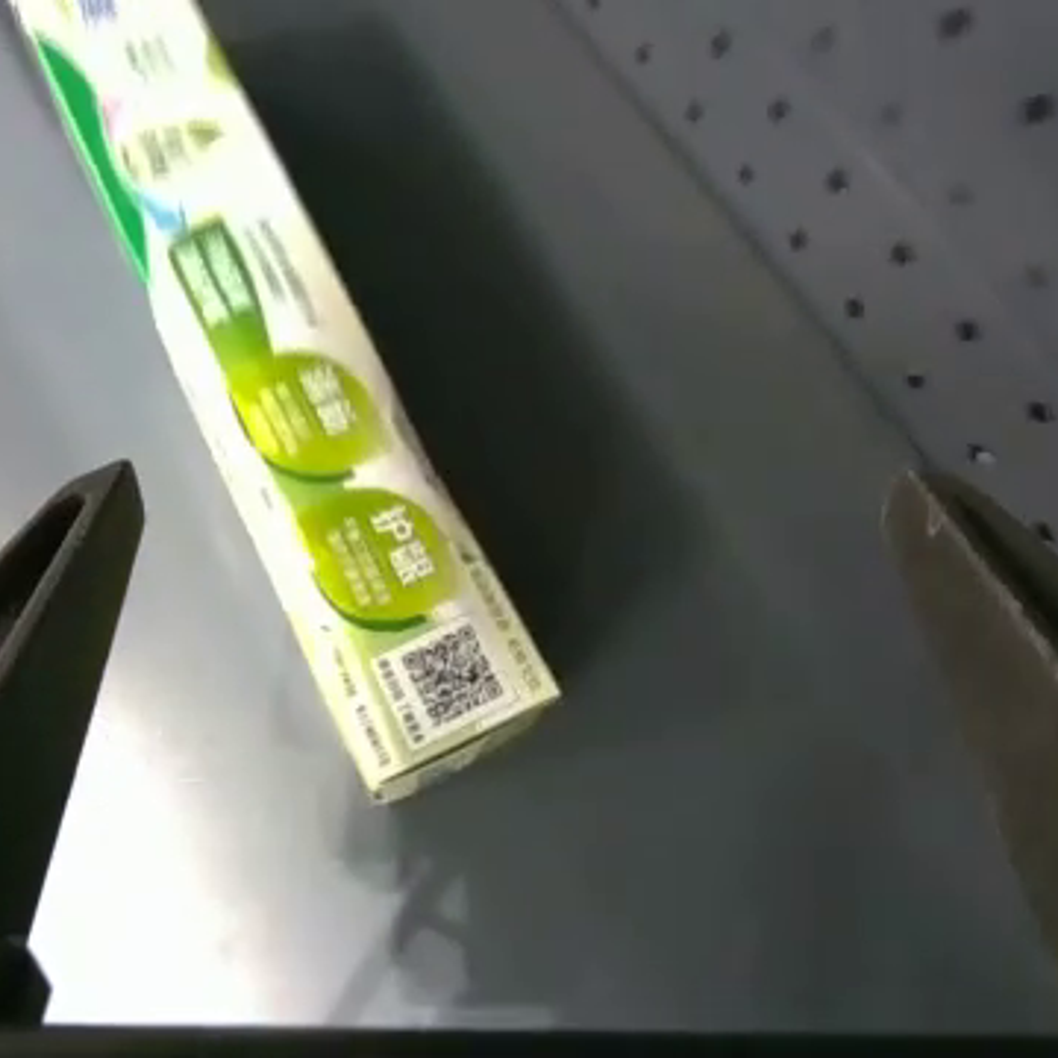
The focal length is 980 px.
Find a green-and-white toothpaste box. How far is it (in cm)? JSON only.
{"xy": [433, 680], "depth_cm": 17.9}
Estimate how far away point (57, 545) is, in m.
0.107
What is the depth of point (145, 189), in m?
0.212
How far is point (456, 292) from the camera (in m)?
0.269
